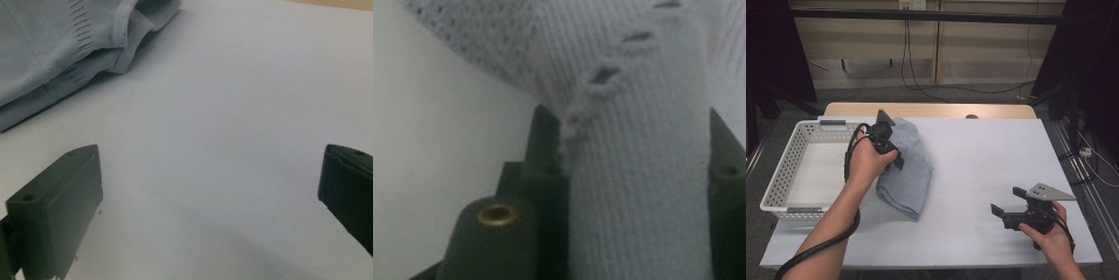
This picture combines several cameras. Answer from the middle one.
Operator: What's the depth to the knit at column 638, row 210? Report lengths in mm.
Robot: approx. 76 mm
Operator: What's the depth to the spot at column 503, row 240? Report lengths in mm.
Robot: approx. 69 mm
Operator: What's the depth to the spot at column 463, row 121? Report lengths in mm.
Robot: approx. 181 mm
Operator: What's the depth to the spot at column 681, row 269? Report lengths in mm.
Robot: approx. 75 mm
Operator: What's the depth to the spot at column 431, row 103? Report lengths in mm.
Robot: approx. 178 mm
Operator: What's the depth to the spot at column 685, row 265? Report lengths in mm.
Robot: approx. 75 mm
